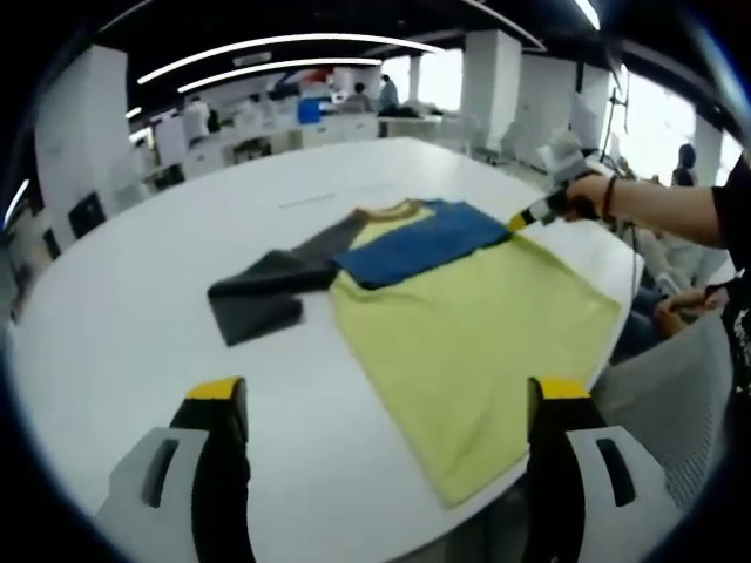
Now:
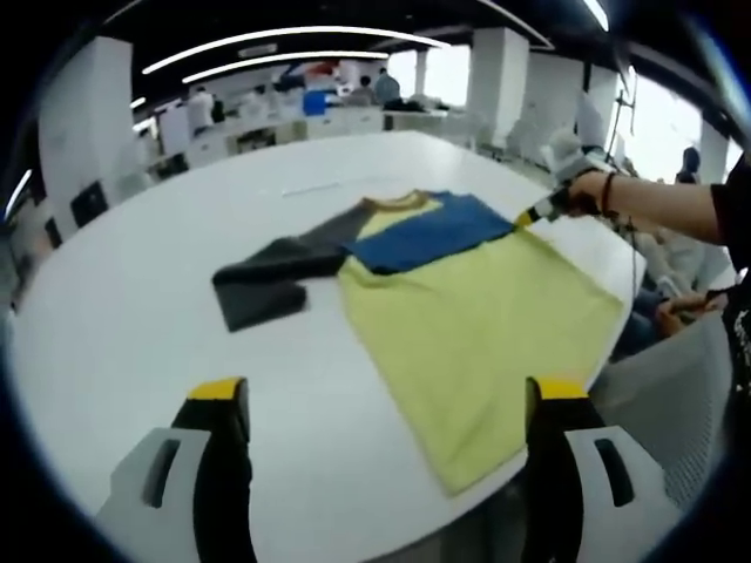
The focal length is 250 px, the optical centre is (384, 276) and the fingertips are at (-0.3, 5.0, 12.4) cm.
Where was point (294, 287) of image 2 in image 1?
[289, 300]
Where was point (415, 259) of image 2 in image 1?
[406, 271]
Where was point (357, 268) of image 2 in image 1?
[348, 282]
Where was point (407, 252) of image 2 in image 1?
[397, 264]
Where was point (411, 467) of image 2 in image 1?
[406, 476]
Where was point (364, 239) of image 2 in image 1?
[356, 250]
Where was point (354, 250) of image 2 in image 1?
[345, 264]
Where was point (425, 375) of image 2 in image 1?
[419, 386]
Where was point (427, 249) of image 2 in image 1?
[417, 260]
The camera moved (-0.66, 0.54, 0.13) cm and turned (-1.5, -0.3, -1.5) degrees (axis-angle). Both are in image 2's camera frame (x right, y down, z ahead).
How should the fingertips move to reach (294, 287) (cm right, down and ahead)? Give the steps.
In image 1: (289, 300)
Lens distortion: small
Without the rotation = (289, 300) rotated by (1.5, 0.3, 1.5) degrees = (290, 291)
Parallax in x = 290 − 294 = -4 px, too small to triangulate
Depth ≈ 26.6 cm
Right of the camera ≈ -10.1 cm
Down from the camera ≈ 1.3 cm
Offset = (right, down, depth) − fingertips = (-10.1, 1.3, 26.6) − (-0.3, 5.0, 12.4) = (-9.8, -3.7, 14.2) cm
Would the fingertips close on that exact spot? no
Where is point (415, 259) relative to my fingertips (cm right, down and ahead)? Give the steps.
In image 1: (406, 271)
Lens distortion: small
Without the rotation = (406, 271) rotated by (1.5, 0.3, 1.5) degrees = (408, 265)
Parallax in x = 408 − 415 = -7 px, too small to triangulate
Depth ≈ 31.2 cm
Right of the camera = (x − centre x) × depth ÷ focal length = (415 − 384) × 31.2 ÷ 250 = 3.9 cm
Down from the camera = (y − centre y) × depth ÷ focal length = (259 − 276) × 31.2 ÷ 250 = -2.1 cm
Offset = (right, down, depth) − fingertips = (3.9, -2.1, 31.2) − (-0.3, 5.0, 12.4) = (4.2, -7.1, 18.8) cm
Would the fingertips close on that exact spot? no
